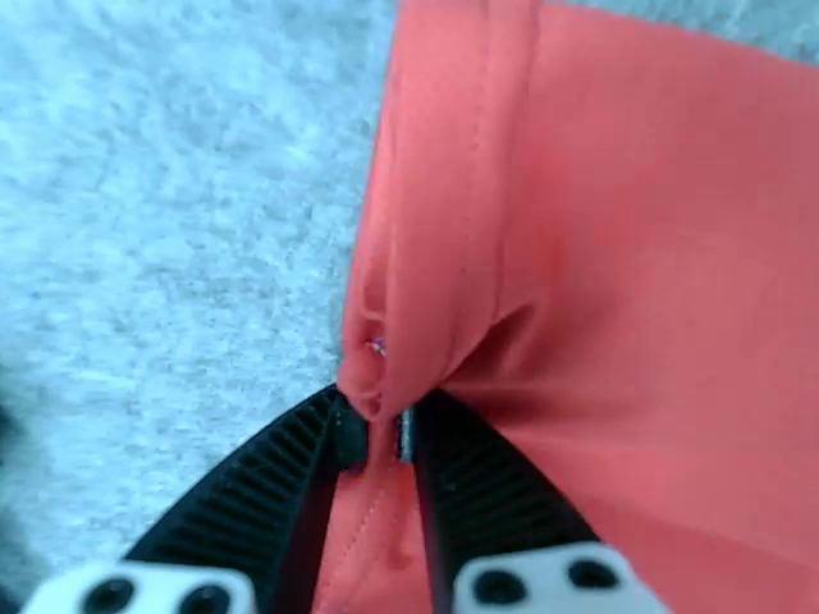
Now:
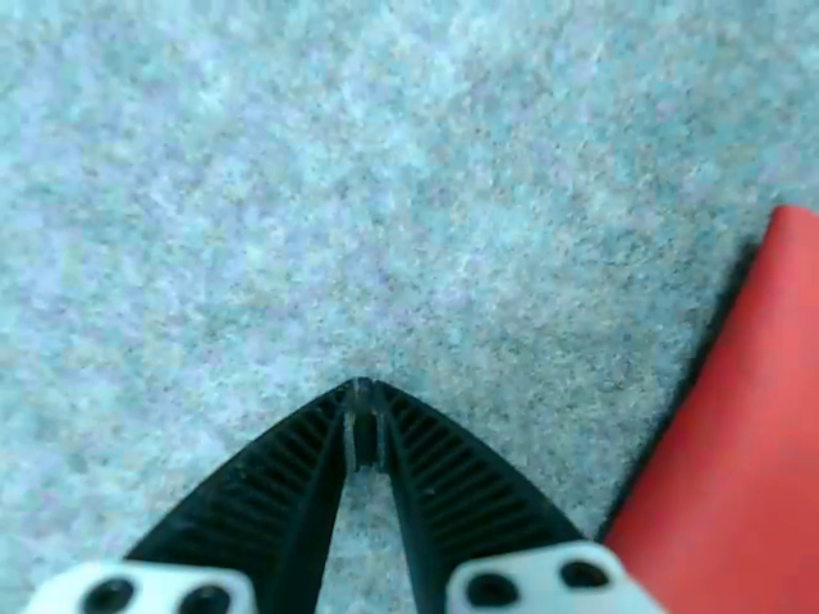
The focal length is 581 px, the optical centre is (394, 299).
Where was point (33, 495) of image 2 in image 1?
hidden
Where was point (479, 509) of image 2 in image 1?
on the gripper
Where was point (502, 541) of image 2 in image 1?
on the gripper
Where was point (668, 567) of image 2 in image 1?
out of view
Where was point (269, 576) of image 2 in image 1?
on the gripper
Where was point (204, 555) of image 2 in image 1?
on the gripper
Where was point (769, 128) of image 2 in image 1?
out of view
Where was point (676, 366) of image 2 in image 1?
out of view
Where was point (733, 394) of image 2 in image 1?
out of view
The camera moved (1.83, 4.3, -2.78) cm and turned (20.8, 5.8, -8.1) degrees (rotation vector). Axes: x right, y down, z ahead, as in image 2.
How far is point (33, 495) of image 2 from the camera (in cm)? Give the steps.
In image 1: hidden, so can't triangulate
Depth by eye: about 11.4 cm
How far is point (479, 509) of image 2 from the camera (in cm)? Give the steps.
In image 1: it moves with the camera, so can't triangulate
Depth by eye: about 8.8 cm
